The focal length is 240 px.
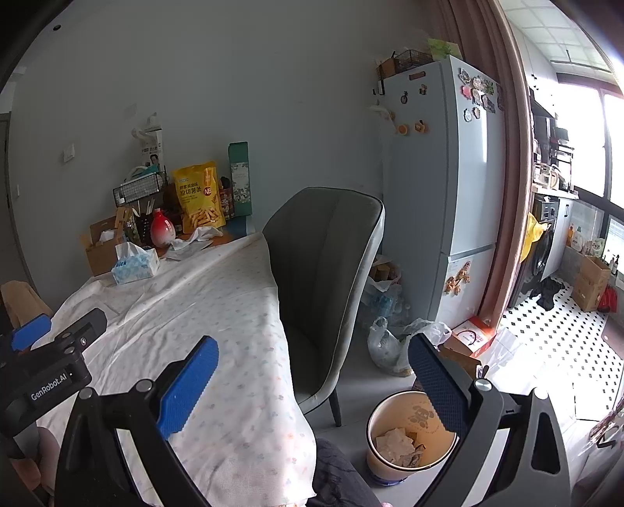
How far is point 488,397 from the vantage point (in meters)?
0.054

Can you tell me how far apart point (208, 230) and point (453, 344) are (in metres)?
1.325

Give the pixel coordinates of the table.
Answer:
(218, 320)

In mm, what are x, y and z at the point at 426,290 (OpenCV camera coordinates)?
(574, 114, 1107)

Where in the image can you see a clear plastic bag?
[386, 343]

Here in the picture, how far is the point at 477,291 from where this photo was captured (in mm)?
1127

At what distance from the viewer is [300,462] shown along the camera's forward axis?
195mm

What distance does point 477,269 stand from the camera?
1037mm

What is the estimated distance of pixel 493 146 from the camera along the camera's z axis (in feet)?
2.486

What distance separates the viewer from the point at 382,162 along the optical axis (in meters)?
1.213

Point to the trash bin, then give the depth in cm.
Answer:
(394, 452), 55.7 cm

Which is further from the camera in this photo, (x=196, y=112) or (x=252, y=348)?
(x=196, y=112)

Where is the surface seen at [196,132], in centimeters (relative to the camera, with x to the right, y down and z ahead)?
(-56.6, -66.5, 93.8)

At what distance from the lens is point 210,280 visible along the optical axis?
21.58 inches

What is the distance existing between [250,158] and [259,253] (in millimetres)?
655

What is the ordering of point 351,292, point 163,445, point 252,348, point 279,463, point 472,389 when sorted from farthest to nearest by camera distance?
point 351,292, point 252,348, point 279,463, point 472,389, point 163,445

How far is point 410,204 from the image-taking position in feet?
3.574

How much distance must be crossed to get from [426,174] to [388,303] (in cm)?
63.8

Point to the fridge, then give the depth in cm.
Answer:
(441, 176), 84.3 cm

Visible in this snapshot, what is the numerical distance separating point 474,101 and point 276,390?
46.07 inches

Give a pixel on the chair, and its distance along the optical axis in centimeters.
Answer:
[324, 281], 65.7 centimeters

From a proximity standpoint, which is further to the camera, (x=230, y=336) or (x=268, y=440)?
(x=230, y=336)
